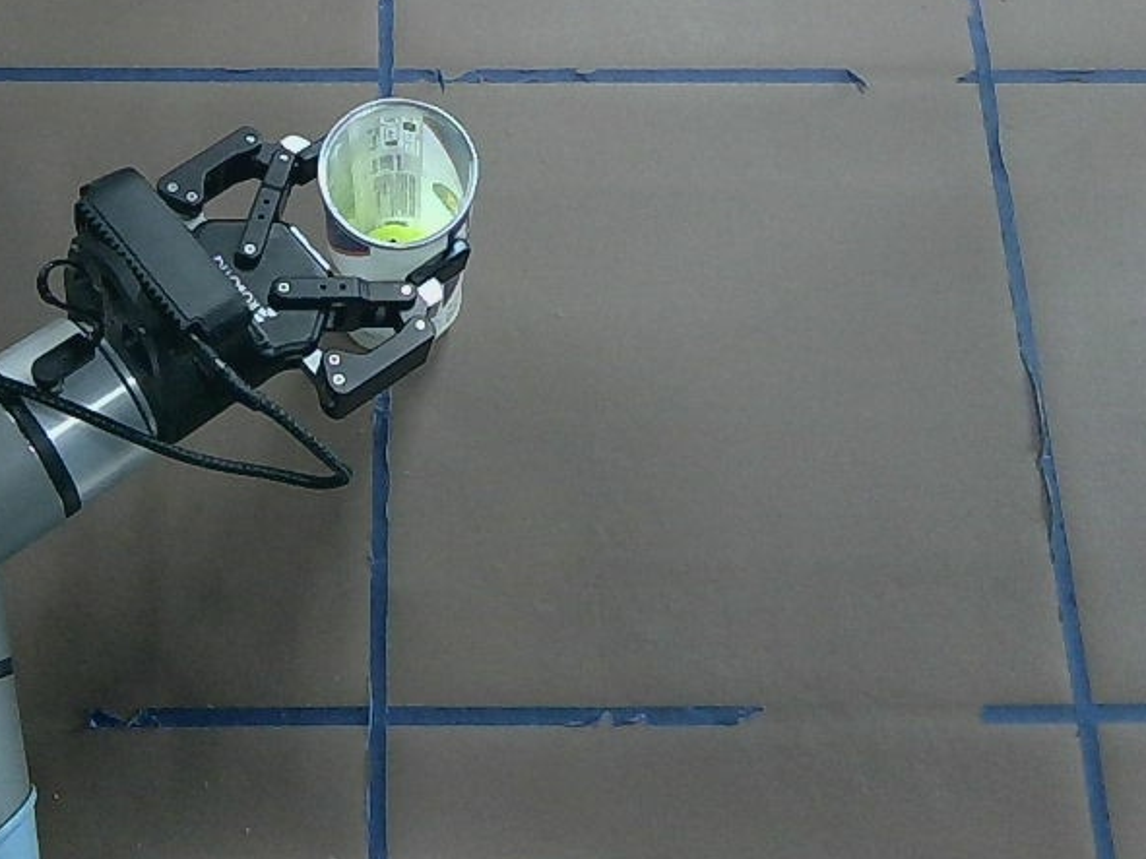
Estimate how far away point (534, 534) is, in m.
0.791
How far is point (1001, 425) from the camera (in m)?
0.818
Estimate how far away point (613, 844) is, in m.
0.735
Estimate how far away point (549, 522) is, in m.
0.795
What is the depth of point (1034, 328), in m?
0.837
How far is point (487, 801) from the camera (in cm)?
74.1
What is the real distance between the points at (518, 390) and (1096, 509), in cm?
34.5
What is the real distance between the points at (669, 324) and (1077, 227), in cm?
27.0
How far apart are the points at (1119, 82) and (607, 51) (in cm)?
33.9
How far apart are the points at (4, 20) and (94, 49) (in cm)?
6.5
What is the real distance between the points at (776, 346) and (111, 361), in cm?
43.6
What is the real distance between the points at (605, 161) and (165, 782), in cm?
45.3
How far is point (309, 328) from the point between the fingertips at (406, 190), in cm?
9.8
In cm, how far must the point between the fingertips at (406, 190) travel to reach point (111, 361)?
17.9
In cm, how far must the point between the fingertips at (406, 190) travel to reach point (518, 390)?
19.6
